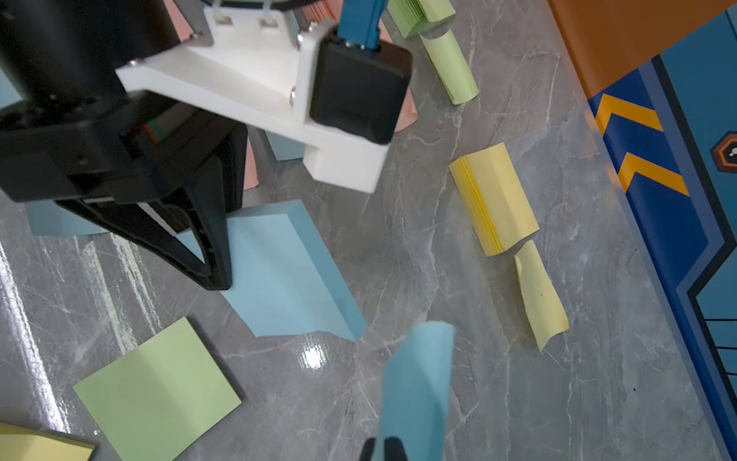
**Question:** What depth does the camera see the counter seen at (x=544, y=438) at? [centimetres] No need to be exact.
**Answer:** It's roughly 35 cm from the lens.

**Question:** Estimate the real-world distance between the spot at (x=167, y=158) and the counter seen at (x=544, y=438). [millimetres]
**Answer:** They're about 414 mm apart.

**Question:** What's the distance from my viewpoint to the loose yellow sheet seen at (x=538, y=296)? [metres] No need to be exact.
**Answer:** I'd estimate 0.38 m.

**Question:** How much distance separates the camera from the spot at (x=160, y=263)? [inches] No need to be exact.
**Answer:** Maybe 11 in.

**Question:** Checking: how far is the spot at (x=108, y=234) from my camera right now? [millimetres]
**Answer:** Approximately 279 mm.

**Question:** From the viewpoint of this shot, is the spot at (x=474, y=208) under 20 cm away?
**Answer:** No

